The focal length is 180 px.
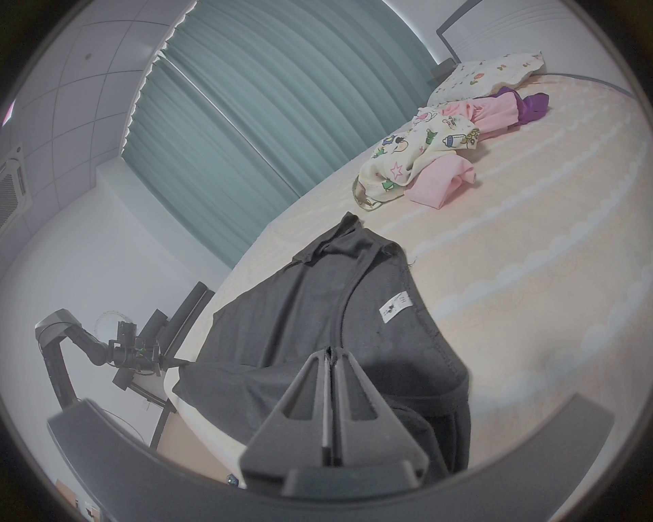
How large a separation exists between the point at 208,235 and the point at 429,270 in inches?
104.42

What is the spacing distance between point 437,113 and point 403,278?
0.328 meters

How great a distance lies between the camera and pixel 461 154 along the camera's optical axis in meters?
0.219

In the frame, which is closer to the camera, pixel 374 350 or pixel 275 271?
pixel 374 350

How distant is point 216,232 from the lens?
2114mm

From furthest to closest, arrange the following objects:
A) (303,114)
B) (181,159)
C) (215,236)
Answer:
(215,236), (181,159), (303,114)

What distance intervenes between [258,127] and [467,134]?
5.619 ft

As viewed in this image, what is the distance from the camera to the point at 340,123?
4.041 feet

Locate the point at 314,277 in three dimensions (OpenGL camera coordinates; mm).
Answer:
(-19, -27, -294)

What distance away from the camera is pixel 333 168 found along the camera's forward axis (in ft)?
4.870

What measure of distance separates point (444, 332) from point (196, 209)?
2.599 metres

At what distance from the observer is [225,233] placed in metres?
2.127

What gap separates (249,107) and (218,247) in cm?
182.8

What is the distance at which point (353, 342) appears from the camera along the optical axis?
15.9 centimetres

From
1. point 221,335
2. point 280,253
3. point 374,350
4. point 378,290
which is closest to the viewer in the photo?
point 374,350

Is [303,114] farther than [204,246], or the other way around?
[204,246]

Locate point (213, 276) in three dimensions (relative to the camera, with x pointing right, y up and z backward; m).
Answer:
(-1.587, -0.219, -2.224)

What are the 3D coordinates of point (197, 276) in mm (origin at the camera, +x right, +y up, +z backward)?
(-1730, -210, -2054)

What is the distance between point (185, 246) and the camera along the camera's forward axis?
2017 millimetres

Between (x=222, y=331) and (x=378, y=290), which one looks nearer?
(x=378, y=290)

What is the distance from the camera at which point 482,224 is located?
5.63 inches

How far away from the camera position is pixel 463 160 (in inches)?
6.52

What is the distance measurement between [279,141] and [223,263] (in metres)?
1.901
